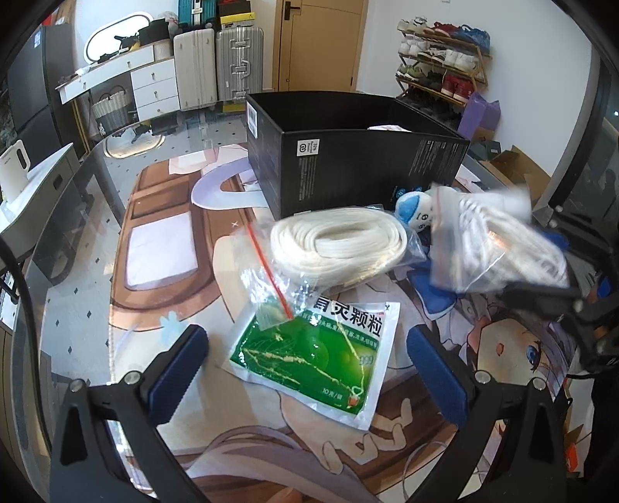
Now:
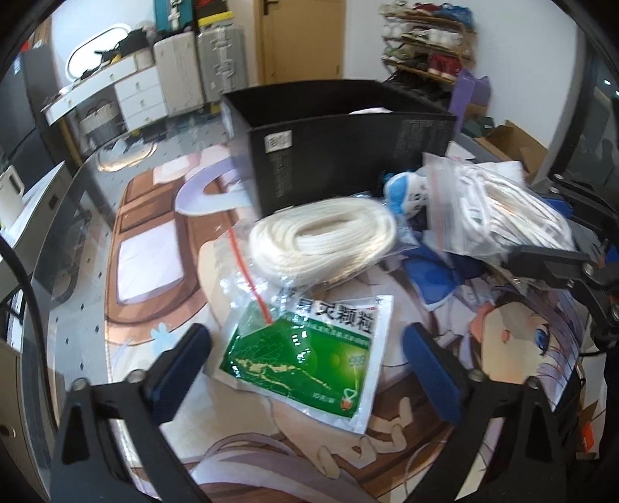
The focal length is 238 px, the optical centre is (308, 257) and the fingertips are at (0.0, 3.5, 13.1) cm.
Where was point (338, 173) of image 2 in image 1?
[356, 184]
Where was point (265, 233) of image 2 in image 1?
[287, 233]
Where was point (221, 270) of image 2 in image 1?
[239, 265]
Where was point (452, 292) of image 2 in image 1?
[453, 304]
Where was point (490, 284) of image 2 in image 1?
[488, 300]
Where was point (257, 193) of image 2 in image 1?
[279, 194]
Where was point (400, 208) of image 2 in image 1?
[407, 224]
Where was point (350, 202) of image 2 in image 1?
[366, 213]
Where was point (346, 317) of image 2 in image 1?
[359, 319]
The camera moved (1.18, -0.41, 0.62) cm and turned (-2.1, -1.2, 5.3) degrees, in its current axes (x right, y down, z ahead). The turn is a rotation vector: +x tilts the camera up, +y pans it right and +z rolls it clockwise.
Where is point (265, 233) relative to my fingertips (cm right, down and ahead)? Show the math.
In image 1: (287, 233)
Lens distortion: small
Without the rotation = (287, 233) rotated by (2.1, 1.2, -5.3) degrees = (289, 226)
Parallax in x = 289 - 265 = 24 px
Pixels from centre = 289 - 308 = -19 px
Depth = (focal length * move right - pixels from centre * move ahead) / parallax = (238 * 1.18 - (-19) * 0.62) / 24 = (280.84 - (-11.78)) / 24 = 292.62 / 24 = 12.2 cm
Right of the camera = (x - centre x) * depth / focal length = (265 - 308) * 12.2 / 238 = -2.2 cm
Down from the camera = (y - centre y) * depth / focal length = (233 - 257) * 12.2 / 238 = -1.2 cm
From the fingertips = (right, down, depth) - fingertips = (-2.2, -1.2, 12.2) - (0.0, 3.5, 13.1) = (-2.2, -4.7, -0.9) cm
Between the fingers? no
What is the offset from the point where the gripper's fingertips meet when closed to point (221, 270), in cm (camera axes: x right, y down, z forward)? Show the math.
In image 1: (239, 265)
Lens distortion: too large to triangulate
Depth by eye ≈ 13.5 cm
Right of the camera ≈ -5.2 cm
Down from the camera ≈ 0.8 cm
From the fingertips = (right, down, depth) - fingertips = (-5.2, 0.8, 13.5) - (0.0, 3.5, 13.1) = (-5.2, -2.7, 0.4) cm
Between the fingers? no
